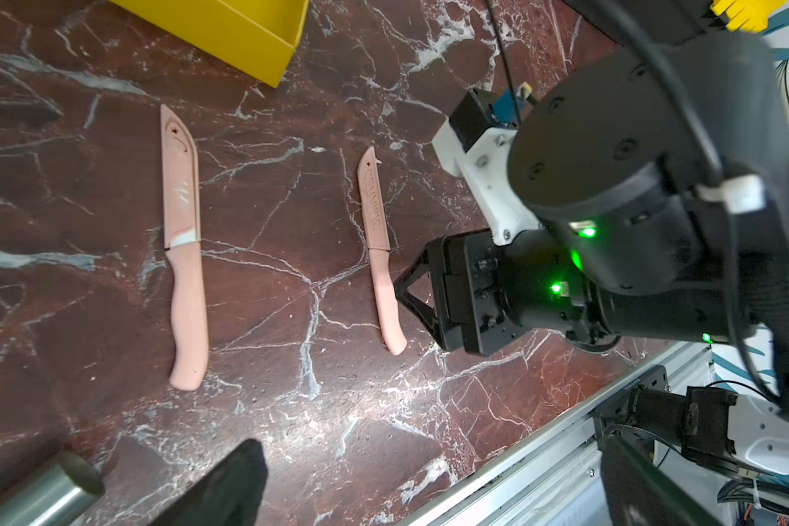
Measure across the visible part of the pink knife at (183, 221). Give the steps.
Actual size ≈ 16.4 cm
Endpoints: (180, 120), (189, 390)
Size in pixels = √((189 - 180)² + (390 - 120)²) = 270 px
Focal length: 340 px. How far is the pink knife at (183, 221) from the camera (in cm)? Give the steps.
Depth = focal length · actual size / size in pixels = 340 · 16.4 / 270 = 20.7 cm
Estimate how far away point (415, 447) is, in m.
0.31
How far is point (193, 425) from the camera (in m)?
0.22
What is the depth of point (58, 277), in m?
0.19
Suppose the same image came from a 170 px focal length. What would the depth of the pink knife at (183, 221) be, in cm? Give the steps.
Depth = focal length · actual size / size in pixels = 170 · 16.4 / 270 = 10.3 cm
